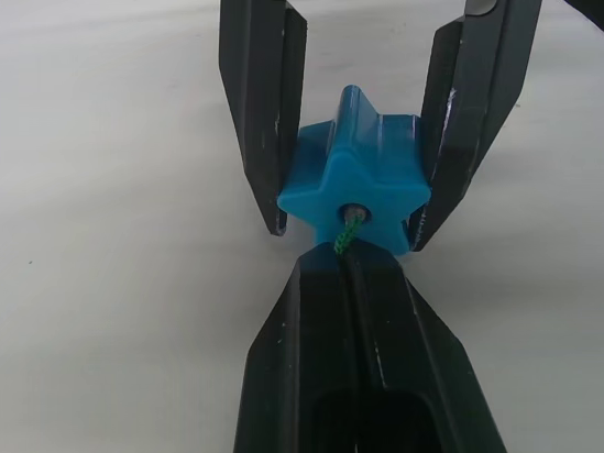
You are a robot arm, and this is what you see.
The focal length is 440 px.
How far off is the spot at (451, 114) from whoever took this picture? Reply in plain English.
Answer: The range from the camera to the spot at (451, 114) is 79 mm.
Compute the depth of the spot at (416, 179) in camera coordinates. Reply in plain English.
Answer: From the look of it, the spot at (416, 179) is 83 mm from the camera.
the depth at the spot at (338, 157)? Reply in plain English.
Answer: Looking through the camera, the spot at (338, 157) is about 77 mm away.
Looking at this photo, what's the depth of the spot at (443, 165)? Reply in plain English.
Answer: The spot at (443, 165) sits 83 mm from the camera.
Give me the direct distance from the spot at (420, 121) to the spot at (457, 21). Reply in plain English.
Answer: A string stretched from the spot at (420, 121) to the spot at (457, 21) would measure 21 mm.
how far is the spot at (480, 54) from the spot at (443, 165) in real life
Reply in plain English.
Answer: The distance of the spot at (443, 165) from the spot at (480, 54) is about 21 mm.
